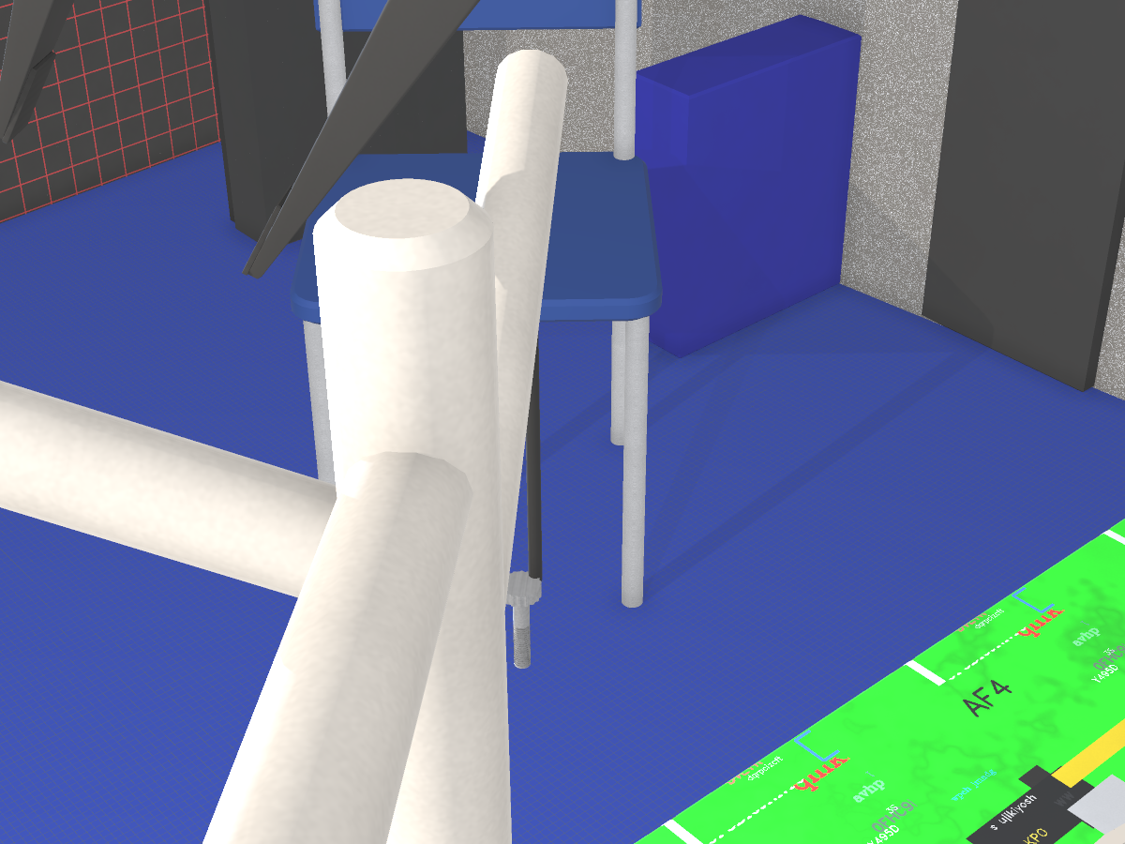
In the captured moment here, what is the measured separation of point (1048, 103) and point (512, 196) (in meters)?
2.532

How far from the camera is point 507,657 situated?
89.35 inches

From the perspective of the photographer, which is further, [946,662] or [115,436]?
[946,662]

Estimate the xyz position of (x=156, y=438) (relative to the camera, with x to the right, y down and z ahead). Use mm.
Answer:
(-38, 2, 170)

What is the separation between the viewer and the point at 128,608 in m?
2.357

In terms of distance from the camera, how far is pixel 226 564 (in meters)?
0.170

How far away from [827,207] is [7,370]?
1345 mm

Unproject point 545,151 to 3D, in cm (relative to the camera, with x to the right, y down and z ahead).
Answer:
(-0.2, -3.8, 25.2)

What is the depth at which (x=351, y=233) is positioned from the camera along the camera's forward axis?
0.151 m

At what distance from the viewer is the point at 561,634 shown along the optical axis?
2.307 meters

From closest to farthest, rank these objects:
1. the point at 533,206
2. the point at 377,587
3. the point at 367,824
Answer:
the point at 367,824 → the point at 377,587 → the point at 533,206

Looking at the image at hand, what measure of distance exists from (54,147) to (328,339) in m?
3.325

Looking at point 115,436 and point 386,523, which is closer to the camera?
point 386,523

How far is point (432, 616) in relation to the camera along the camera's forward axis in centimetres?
14.2

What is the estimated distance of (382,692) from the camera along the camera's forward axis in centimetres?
12.9

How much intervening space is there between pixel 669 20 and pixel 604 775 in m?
1.511

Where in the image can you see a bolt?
[520, 601]

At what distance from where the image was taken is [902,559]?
2.435 meters
